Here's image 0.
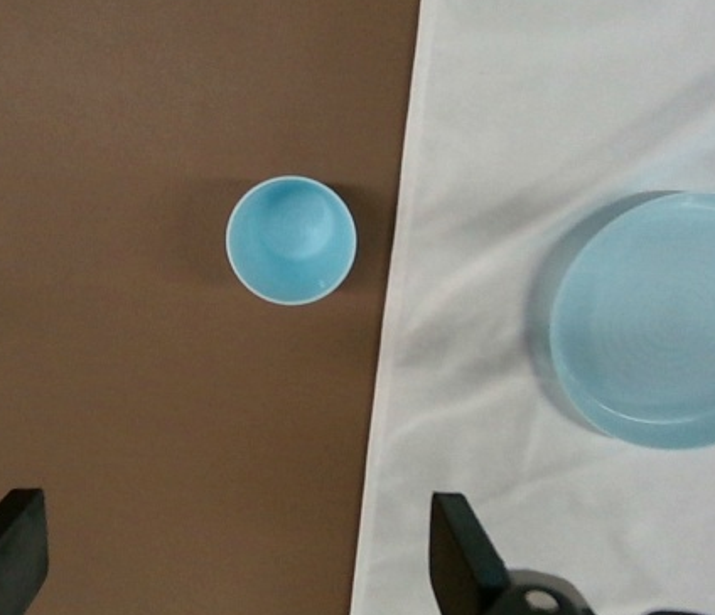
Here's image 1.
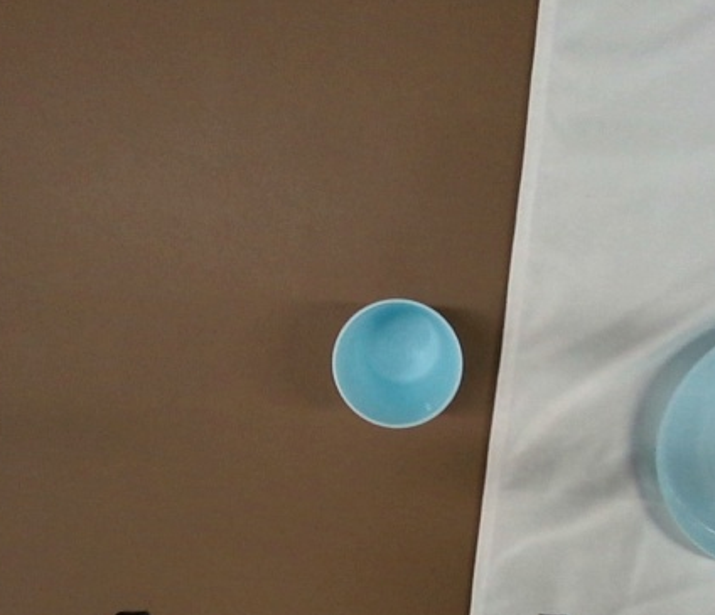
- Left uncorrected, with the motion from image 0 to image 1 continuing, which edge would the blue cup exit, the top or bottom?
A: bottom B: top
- A
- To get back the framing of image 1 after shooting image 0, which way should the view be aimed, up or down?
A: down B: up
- B
